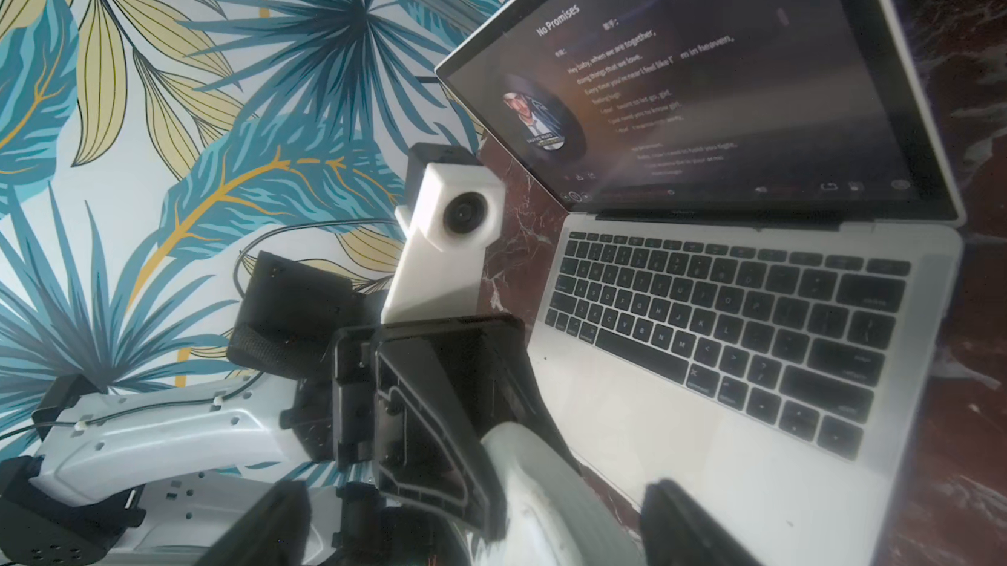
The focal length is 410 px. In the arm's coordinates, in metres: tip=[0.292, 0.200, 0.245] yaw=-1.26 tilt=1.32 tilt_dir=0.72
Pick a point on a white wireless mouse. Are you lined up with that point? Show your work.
White wireless mouse: pixel (555, 526)
Going straight down, the gripper lands at: (560, 510)
Error right in the picture ≈ 0.000 m
Error up in the picture ≈ -0.004 m
Picture right, in the arm's axes = (cos(yaw), sin(yaw)) = (cos(-1.26), sin(-1.26)) = (0.306, -0.952)
Picture up, in the arm's axes = (-sin(yaw), cos(yaw)) = (0.952, 0.306)
Move = error right × picture right + error up × picture up = 0.000 × (0.306, -0.952) + (-0.004) × (0.952, 0.306) = (-0.004, -0.001) m
Goal = tip + move = (0.292, 0.200) + (-0.004, -0.001) = (0.288, 0.199) m
Length of the move = √((-0.004)² + (-0.001)²) = 0.004 m
Lined up (within 0.02 m)? 0.004 < 0.02, so yes
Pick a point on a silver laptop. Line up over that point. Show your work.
Silver laptop: pixel (716, 475)
Going straight down, the gripper lands at: (560, 510)
Error right in the picture ≈ -0.069 m (measured parallel to the ground, though from here the point appears right of the landing spot)
Error up in the picture ≈ 0.040 m
Picture right, in the arm's axes = (cos(yaw), sin(yaw)) = (cos(-1.26), sin(-1.26)) = (0.306, -0.952)
Picture up, in the arm's axes = (-sin(yaw), cos(yaw)) = (0.952, 0.306)
Move = error right × picture right + error up × picture up = -0.069 × (0.306, -0.952) + 0.040 × (0.952, 0.306) = (0.017, 0.078) m
Goal = tip + move = (0.292, 0.200) + (0.017, 0.078) = (0.309, 0.278) m
Length of the move = √(0.017² + 0.078²) = 0.080 m
Already lined up (within 0.02 m)? 0.080 ≥ 0.02, so no
